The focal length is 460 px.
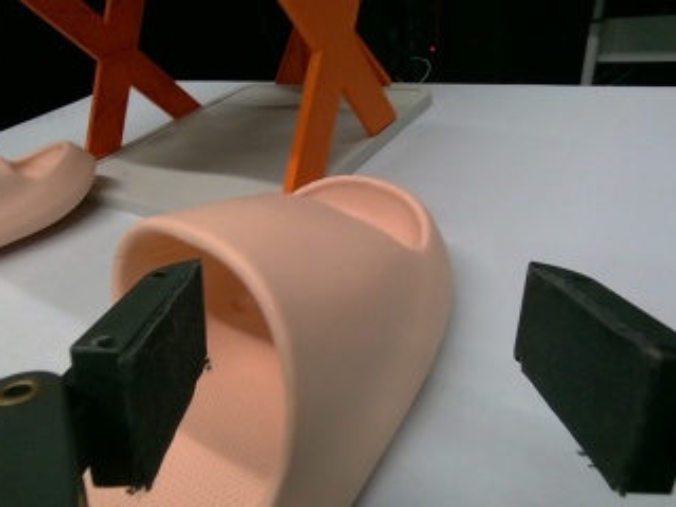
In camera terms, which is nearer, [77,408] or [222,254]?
[77,408]

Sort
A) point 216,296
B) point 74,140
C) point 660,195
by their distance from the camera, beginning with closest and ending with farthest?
1. point 216,296
2. point 660,195
3. point 74,140

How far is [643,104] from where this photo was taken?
359 mm

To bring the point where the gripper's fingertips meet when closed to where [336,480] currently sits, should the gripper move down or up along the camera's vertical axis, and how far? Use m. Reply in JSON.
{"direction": "down", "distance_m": 0.057}

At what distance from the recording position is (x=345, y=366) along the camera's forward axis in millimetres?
130

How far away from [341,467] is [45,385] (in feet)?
0.298

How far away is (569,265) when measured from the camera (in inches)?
8.75

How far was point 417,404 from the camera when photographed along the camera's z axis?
172 mm

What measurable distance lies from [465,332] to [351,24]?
0.209 m

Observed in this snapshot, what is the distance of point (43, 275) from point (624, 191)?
0.355 metres

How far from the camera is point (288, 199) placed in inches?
6.82

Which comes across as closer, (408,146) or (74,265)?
(74,265)

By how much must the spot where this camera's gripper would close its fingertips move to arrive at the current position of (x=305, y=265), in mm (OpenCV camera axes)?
(-13, -3, 23)

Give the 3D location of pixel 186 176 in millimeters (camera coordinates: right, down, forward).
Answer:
(-118, -60, 352)

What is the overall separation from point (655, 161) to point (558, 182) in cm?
6.1

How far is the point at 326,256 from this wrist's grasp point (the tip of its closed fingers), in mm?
33

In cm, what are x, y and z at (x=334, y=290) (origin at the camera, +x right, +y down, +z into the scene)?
(-0.1, 1.1, 13.7)

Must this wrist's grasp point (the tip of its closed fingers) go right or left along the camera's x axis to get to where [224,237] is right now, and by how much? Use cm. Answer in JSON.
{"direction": "left", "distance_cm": 3.6}

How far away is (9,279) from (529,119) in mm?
391

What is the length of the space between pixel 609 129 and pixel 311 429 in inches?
12.62

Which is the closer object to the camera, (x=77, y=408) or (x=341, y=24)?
(x=77, y=408)

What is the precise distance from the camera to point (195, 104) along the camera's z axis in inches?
18.91

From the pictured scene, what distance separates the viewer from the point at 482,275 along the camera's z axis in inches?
8.88

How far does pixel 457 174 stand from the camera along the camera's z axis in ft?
1.024

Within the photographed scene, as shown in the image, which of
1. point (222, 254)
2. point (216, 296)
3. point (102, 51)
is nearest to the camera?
point (222, 254)

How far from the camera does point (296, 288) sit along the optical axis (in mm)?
127

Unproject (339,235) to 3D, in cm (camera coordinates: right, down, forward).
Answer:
(0.0, -0.6, 15.7)
